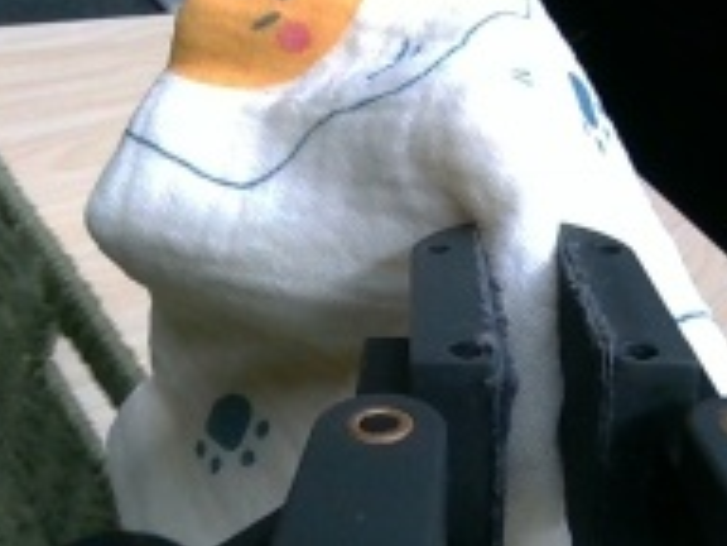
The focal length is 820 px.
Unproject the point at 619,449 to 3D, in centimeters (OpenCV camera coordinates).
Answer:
(2.4, 1.7, 7.6)

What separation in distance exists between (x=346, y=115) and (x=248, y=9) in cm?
2.9

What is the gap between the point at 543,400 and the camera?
0.092 metres

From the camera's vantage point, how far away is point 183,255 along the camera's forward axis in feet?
0.413

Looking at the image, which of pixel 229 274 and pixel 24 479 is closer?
pixel 229 274

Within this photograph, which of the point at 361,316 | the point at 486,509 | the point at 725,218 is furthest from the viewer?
the point at 725,218

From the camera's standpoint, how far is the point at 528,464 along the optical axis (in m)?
0.091

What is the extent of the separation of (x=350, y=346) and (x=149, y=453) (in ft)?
0.199

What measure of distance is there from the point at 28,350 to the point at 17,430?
49mm

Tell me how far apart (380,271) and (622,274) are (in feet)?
0.124

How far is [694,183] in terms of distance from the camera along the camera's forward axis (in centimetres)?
131.6

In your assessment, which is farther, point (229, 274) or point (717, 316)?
point (717, 316)

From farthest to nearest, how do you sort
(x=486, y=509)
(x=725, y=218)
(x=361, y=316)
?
(x=725, y=218) → (x=361, y=316) → (x=486, y=509)

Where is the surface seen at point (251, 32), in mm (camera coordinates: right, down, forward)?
(-17, -38, 132)

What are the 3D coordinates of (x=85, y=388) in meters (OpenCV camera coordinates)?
(-0.113, 0.047, 0.352)

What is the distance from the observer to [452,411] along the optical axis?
0.077m

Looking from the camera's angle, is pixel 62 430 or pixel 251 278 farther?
pixel 62 430

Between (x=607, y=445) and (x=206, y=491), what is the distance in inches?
3.61

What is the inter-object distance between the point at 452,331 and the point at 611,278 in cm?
2.0

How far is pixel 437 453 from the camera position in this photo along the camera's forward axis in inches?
2.61

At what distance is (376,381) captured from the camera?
0.084 m

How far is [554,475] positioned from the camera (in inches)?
3.56

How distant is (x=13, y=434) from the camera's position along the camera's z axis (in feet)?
1.013
